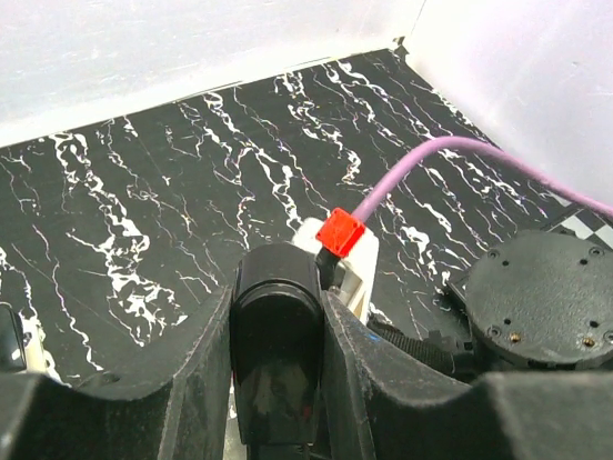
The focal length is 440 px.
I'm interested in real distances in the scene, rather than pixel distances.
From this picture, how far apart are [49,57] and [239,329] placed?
54.2cm

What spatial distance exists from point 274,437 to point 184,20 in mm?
575

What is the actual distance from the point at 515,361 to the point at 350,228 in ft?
0.280

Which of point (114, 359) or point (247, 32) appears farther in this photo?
point (247, 32)

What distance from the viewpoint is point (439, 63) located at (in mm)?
823

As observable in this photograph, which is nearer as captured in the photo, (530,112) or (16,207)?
(16,207)

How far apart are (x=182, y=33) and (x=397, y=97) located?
36.4 cm

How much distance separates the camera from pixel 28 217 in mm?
474

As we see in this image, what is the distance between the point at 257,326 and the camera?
120 millimetres

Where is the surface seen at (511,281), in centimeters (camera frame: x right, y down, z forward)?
(8.0, 2.0, 17.3)

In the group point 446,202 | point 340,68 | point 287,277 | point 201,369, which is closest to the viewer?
point 201,369

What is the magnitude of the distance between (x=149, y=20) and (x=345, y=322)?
55.7 cm

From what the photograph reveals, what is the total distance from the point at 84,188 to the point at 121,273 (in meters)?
0.130

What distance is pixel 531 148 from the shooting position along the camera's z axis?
72.3 centimetres

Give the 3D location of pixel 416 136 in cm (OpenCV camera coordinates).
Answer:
(17.4, -14.8, 70.4)

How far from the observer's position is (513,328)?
0.532 ft

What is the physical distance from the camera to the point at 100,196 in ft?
1.676

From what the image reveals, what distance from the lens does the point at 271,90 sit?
2.270 ft

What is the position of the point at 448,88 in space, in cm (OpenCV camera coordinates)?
(25.1, -25.1, 79.6)

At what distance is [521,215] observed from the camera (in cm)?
64.8

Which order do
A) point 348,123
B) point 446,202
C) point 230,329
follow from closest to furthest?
1. point 230,329
2. point 446,202
3. point 348,123

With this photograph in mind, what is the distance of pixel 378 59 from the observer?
80.9 centimetres

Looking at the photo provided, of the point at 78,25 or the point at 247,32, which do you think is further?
the point at 247,32
